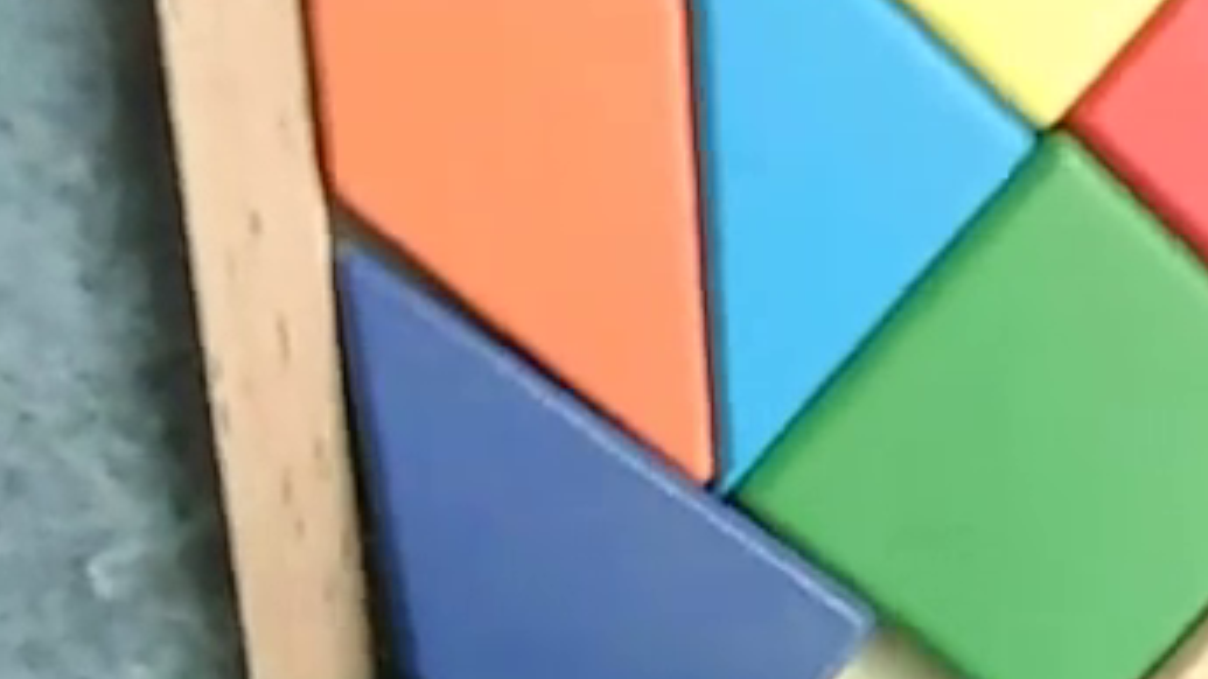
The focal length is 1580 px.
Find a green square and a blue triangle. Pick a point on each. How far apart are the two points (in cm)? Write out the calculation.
Green square: at (1069, 439), depth ≈ 11.6 cm
Blue triangle: at (859, 145), depth ≈ 10.9 cm
Offset across the image ≈ 2.6 cm
Depth offset = 11.6 - 10.9 = 0.7 cm
Total distance = √(offset across the image² + depth offset²) = √(2.6² + 0.7²) = 2.7 cm
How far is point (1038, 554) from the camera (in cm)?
11.8
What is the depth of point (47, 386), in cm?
11.6
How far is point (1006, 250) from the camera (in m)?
0.112
